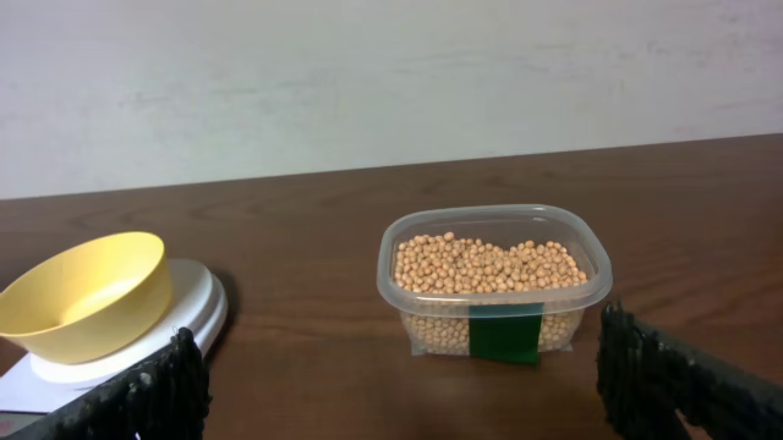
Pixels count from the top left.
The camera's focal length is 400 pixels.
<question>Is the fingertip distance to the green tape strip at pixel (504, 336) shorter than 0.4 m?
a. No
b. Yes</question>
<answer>b</answer>
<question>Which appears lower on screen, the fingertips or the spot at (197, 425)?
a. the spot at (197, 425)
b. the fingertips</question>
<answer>a</answer>
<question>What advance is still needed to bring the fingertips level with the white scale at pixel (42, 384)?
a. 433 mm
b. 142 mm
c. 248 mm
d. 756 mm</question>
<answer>b</answer>
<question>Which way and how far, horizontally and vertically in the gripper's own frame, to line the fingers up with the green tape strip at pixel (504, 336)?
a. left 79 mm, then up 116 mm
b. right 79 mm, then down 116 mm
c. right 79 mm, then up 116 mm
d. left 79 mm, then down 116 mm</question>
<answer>b</answer>
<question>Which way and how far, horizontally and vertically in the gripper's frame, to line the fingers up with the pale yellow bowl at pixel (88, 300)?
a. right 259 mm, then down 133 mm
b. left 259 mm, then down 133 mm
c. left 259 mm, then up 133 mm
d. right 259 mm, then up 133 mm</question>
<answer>b</answer>
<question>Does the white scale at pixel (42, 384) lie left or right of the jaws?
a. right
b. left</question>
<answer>b</answer>
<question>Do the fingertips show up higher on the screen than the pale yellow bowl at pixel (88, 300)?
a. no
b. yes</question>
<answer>a</answer>
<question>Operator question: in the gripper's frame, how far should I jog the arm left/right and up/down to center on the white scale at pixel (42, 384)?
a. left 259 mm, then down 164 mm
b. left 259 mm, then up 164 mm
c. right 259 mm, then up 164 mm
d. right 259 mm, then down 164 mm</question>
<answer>a</answer>
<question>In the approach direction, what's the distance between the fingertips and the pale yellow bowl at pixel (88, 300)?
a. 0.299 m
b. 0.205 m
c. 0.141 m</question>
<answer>b</answer>
